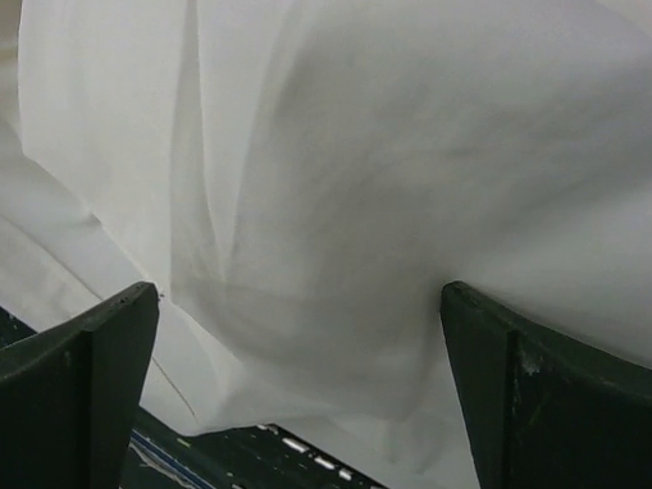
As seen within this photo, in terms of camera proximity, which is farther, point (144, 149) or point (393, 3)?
point (144, 149)

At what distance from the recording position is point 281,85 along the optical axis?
10.9cm

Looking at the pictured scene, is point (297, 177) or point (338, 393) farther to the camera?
point (338, 393)

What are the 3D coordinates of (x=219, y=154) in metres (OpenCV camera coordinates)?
(-0.026, -0.022, 0.122)

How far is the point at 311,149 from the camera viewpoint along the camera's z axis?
11.7cm

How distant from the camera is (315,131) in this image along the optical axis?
114mm

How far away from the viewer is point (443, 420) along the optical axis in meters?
0.18

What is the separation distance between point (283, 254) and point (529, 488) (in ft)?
0.25

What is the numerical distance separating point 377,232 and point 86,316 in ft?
0.24

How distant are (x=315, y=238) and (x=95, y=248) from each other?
0.375ft

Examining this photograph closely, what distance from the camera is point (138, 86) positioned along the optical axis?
128 mm

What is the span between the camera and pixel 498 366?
4.31 inches

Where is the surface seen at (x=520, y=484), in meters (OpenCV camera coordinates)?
(0.038, 0.047, 0.100)

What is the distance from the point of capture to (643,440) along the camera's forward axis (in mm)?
64

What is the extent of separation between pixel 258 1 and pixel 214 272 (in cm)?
7.3

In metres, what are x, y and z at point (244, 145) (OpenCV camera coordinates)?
(-0.020, -0.024, 0.119)

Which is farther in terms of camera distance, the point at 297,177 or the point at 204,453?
the point at 204,453

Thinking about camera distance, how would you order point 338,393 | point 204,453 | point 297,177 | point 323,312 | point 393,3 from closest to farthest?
point 393,3 < point 297,177 < point 323,312 < point 338,393 < point 204,453

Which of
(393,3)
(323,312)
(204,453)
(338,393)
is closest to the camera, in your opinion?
(393,3)

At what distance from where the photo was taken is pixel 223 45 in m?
0.11

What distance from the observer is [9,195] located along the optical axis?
0.637 ft

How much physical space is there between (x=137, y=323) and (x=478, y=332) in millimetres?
86

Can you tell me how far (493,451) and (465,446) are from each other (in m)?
0.07
